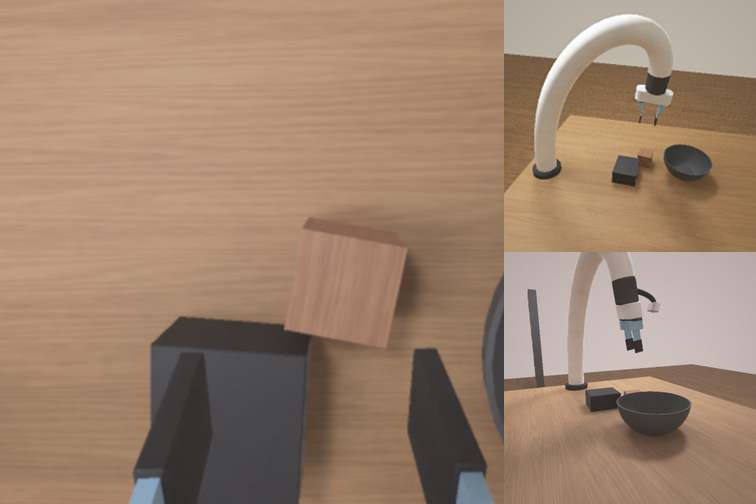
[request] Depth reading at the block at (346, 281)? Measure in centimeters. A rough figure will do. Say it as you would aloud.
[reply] Twenty-three centimetres
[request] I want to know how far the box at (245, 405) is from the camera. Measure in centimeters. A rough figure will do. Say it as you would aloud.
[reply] Twenty-five centimetres
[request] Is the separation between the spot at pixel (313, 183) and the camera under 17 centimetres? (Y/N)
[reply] N
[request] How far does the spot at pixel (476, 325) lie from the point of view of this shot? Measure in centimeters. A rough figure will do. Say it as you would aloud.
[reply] Twenty-seven centimetres
